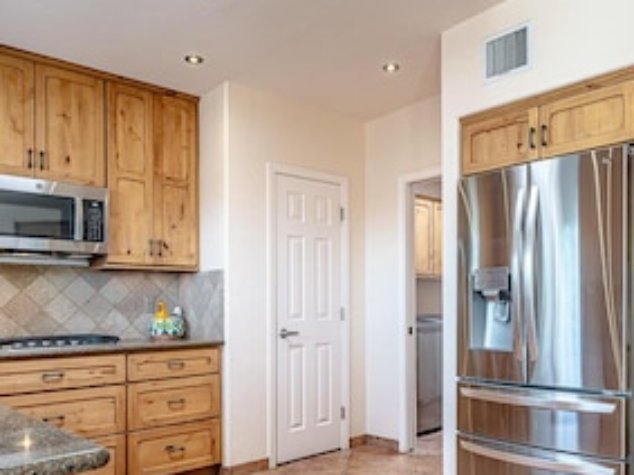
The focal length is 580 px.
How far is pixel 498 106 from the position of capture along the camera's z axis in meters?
2.96

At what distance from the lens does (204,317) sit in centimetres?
403

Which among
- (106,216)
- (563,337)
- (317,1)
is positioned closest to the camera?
(563,337)

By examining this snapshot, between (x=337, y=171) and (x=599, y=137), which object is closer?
(x=599, y=137)

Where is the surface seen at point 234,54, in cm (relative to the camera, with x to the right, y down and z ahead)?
(-44, -103, 362)

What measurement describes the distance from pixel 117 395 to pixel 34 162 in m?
1.41

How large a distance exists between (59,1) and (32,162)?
37.2 inches

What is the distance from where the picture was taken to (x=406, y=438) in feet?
13.3

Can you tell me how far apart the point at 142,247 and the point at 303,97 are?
4.95 ft

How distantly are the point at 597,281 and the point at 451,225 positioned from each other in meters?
0.91

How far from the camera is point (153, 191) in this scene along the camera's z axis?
4031mm

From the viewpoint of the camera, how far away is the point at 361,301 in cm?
450

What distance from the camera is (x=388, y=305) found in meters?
4.34

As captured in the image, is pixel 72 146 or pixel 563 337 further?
pixel 72 146

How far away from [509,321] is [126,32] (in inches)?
99.3

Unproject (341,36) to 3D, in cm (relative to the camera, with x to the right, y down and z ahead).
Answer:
(17, -107, 333)

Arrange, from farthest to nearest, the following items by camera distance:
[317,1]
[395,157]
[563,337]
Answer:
[395,157], [317,1], [563,337]

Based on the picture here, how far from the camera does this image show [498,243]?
9.11 feet

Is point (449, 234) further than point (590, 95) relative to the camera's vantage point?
Yes

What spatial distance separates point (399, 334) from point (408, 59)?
188 centimetres

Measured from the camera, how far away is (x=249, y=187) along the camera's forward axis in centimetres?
402

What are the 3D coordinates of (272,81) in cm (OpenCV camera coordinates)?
(-25, -98, 402)

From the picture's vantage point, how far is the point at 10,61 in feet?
12.0
